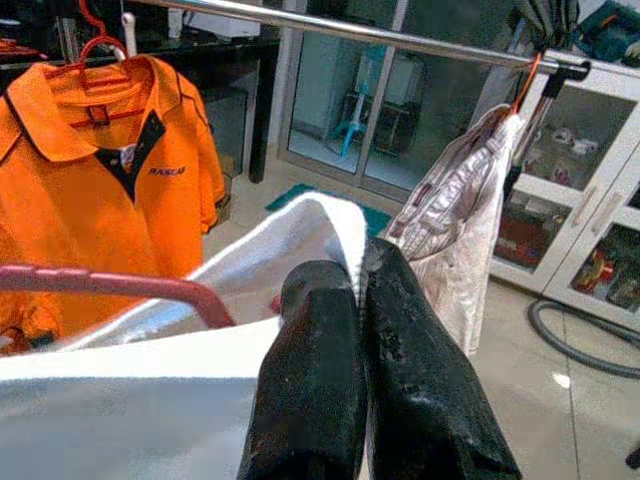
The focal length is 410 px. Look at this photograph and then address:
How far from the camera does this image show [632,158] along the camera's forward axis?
1198 millimetres

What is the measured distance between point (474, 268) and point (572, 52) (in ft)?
3.82

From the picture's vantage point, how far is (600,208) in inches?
50.65

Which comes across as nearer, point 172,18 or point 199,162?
point 199,162

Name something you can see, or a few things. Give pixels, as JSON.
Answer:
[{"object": "red bar", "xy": [108, 284]}, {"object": "white cloth", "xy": [179, 400]}]

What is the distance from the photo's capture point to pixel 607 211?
128.3cm

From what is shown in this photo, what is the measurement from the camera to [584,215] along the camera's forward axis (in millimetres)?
1315

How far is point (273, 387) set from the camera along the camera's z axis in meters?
0.06

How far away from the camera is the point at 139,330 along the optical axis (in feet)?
0.47

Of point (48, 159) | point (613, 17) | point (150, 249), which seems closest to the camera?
point (48, 159)

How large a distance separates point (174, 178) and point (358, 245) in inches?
24.97

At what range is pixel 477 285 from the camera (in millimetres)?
602

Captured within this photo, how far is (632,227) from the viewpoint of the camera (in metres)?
1.28

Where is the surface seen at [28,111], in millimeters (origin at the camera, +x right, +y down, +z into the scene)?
(-337, -149, 467)

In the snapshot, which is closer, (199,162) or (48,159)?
(48,159)

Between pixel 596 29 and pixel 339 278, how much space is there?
151.1 cm

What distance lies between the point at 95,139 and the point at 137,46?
2.122ft

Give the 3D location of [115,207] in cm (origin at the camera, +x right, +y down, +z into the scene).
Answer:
(-30.7, -4.8, 60.8)
